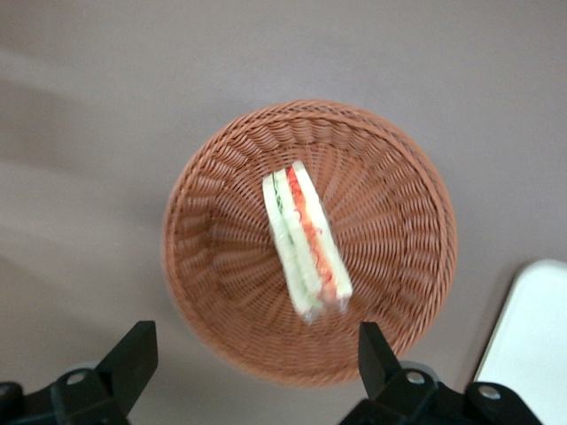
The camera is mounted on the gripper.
[request] Which is closer to where the photo was taken from, the spot at column 296, row 413 or the spot at column 405, row 74?
[1] the spot at column 405, row 74
[2] the spot at column 296, row 413
[reply] [1]
[request] Along the viewing direction, how far away is the spot at column 11, row 182?
[1] 24 cm
[2] 39 cm
[3] 9 cm
[4] 15 cm
[reply] [2]
[request] Looking at this photo, what's the depth of the spot at column 23, row 104?
[1] 38 cm
[2] 14 cm
[3] 23 cm
[reply] [1]
[request] Depth estimate for the spot at column 495, row 387, please.
[1] 10 cm
[2] 3 cm
[3] 5 cm
[reply] [1]
[request] Under 93 cm from the camera, the spot at column 216, row 367?
[1] No
[2] Yes
[reply] [2]
[request] What is the true 3D distance from the spot at column 368, row 243 to the spot at column 495, row 387?
[1] 28 cm
[2] 15 cm
[reply] [1]
[request] What's the depth to the spot at column 368, row 243?
[1] 25 cm
[2] 12 cm
[3] 17 cm
[4] 38 cm
[reply] [4]
[request] how far the spot at column 216, row 367 from the spot at column 11, row 182
[1] 32 cm
[2] 61 cm
[reply] [1]
